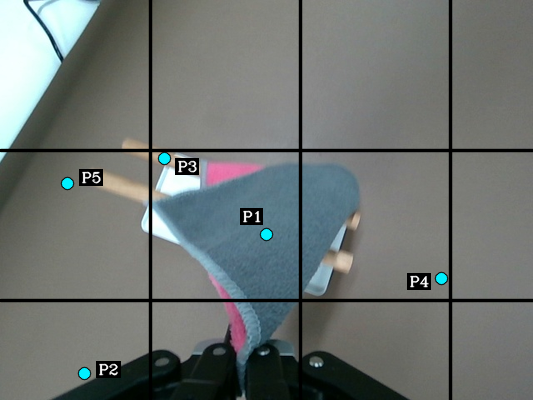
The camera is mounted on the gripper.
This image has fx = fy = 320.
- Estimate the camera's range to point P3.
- 0.320 m
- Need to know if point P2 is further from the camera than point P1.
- yes
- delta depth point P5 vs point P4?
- 0.062 m
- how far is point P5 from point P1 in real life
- 0.373 m
